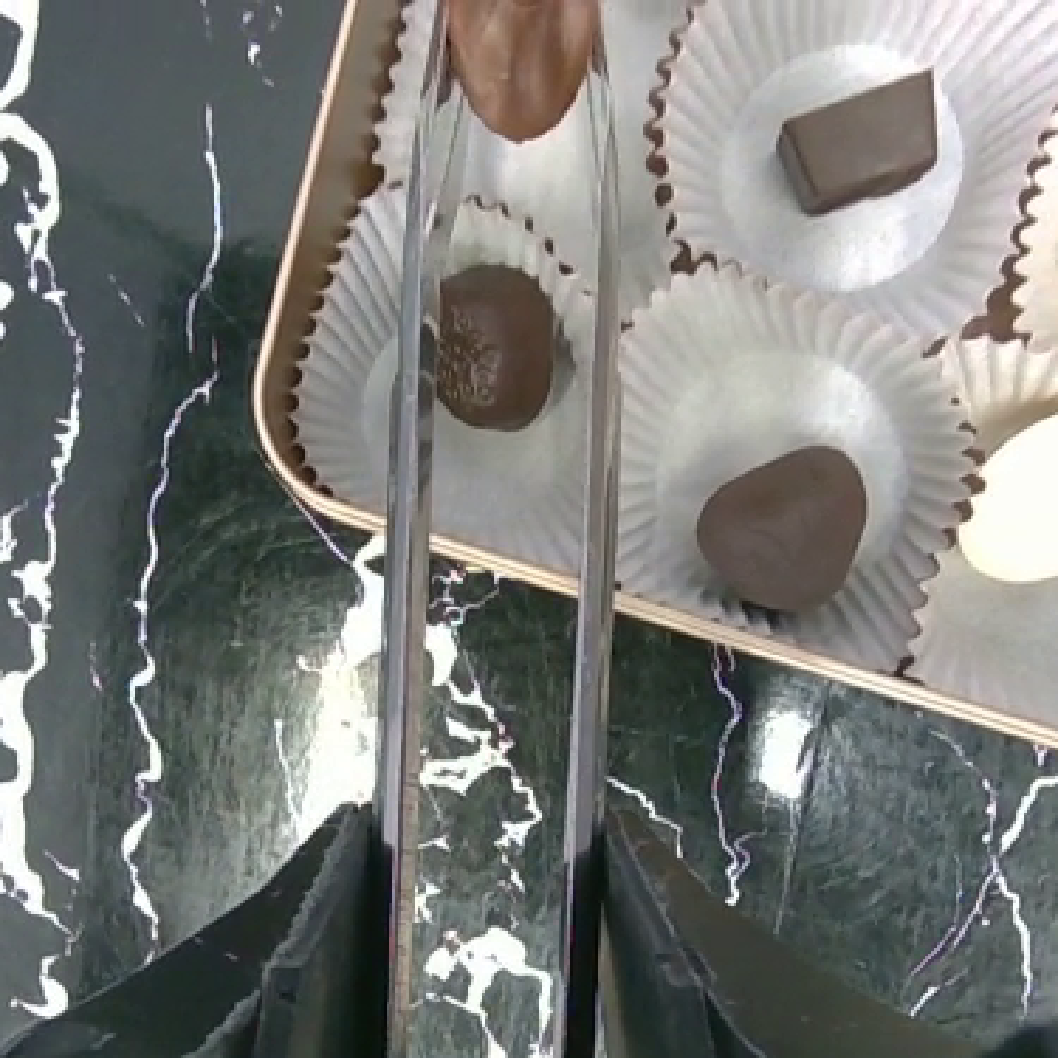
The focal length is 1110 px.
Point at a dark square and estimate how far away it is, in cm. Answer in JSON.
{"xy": [859, 145], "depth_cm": 20.2}
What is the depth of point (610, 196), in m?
0.212
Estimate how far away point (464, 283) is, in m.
0.222
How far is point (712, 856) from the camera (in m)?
0.251
